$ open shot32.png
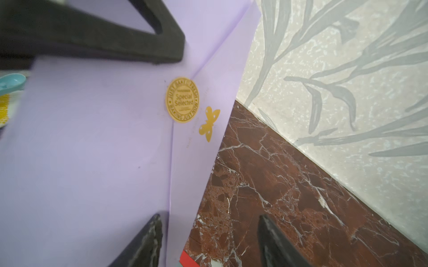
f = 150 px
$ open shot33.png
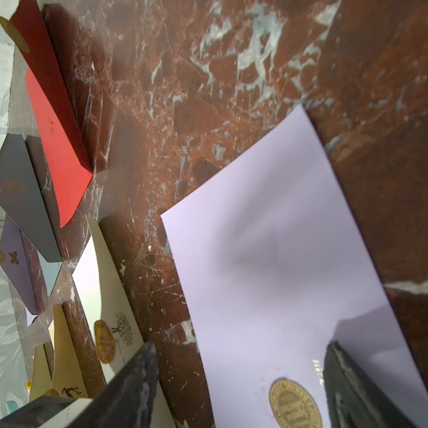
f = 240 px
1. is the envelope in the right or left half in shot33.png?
Right.
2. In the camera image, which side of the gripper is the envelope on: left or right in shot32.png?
Left.
